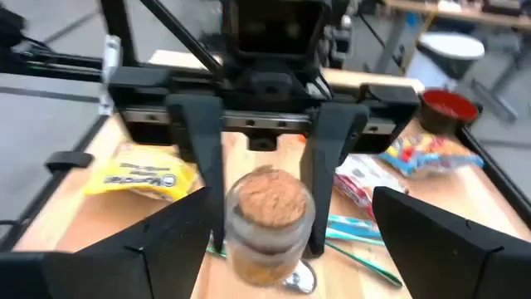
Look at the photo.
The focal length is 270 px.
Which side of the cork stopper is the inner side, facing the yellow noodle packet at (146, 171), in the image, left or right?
left
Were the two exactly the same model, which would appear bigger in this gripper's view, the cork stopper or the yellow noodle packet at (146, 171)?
the cork stopper
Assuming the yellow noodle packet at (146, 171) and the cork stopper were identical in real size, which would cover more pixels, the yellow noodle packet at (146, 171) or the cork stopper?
the cork stopper
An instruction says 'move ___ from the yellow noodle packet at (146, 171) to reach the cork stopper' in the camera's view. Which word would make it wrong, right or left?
left
